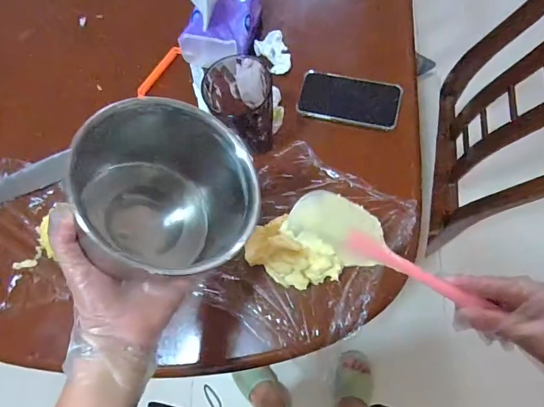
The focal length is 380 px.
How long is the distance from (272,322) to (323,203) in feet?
0.81

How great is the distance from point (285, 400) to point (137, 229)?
3.012 feet

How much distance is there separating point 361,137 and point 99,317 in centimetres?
43.3

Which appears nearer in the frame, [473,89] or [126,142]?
[126,142]

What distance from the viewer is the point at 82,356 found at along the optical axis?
0.986ft

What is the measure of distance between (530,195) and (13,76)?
913mm

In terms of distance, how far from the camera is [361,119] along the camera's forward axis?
578 millimetres

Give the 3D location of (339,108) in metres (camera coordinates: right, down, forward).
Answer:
(0.104, -0.148, 0.586)

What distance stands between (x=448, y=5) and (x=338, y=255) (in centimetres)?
162.8

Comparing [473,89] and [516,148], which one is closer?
[473,89]

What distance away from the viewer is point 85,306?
11.89 inches

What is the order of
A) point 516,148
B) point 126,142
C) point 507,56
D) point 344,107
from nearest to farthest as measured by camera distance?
point 126,142, point 344,107, point 507,56, point 516,148

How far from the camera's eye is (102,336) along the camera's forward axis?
302 mm

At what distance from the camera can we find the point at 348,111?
0.58 m

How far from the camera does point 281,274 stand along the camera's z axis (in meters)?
0.49

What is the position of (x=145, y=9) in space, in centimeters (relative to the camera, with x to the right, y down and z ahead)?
(-26.1, -40.1, 78.1)

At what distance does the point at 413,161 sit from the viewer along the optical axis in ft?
1.84

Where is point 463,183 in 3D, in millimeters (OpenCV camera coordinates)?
(609, -64, 1197)

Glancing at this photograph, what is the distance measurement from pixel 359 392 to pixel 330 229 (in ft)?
3.03

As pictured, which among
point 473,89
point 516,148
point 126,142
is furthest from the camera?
point 516,148

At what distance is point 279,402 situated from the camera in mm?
1059

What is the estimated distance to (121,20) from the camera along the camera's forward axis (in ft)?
2.50
